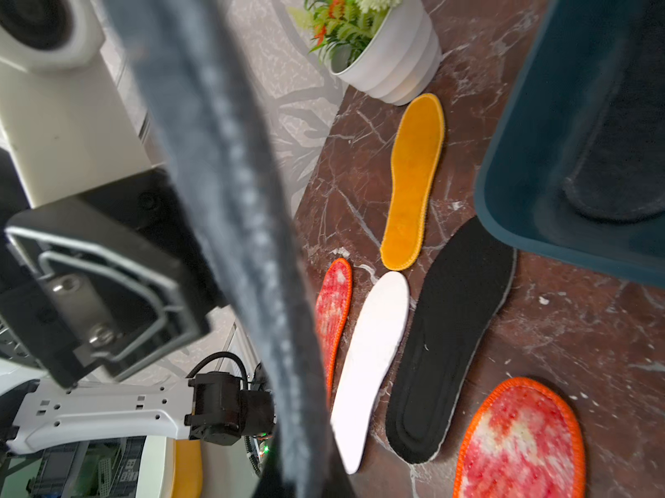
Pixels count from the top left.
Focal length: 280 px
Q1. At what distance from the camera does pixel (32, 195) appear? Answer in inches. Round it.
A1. 4

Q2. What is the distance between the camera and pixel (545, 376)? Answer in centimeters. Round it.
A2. 23

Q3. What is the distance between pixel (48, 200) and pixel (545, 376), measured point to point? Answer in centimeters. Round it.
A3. 32

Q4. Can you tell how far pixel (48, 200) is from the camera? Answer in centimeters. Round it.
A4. 9

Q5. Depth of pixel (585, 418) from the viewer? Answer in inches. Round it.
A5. 8

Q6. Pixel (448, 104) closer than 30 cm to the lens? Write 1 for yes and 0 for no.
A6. 0

